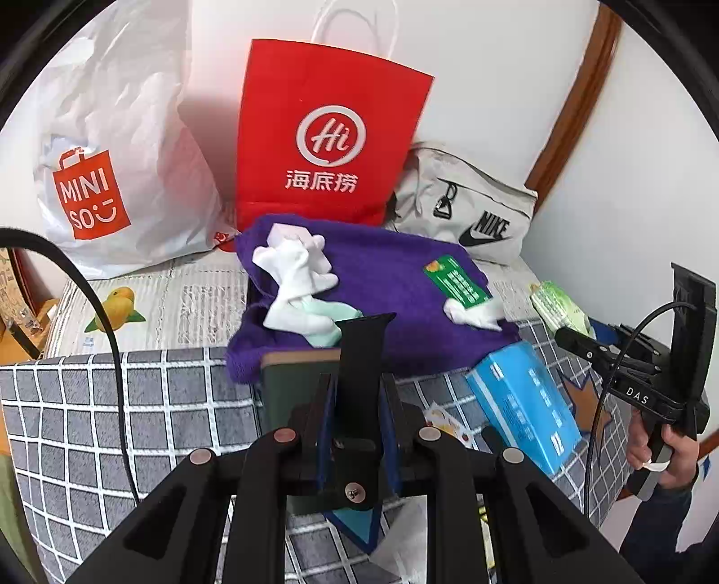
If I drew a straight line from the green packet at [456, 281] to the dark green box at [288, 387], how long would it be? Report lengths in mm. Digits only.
305
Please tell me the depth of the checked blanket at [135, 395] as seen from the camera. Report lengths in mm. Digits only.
181
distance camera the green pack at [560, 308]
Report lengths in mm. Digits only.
191
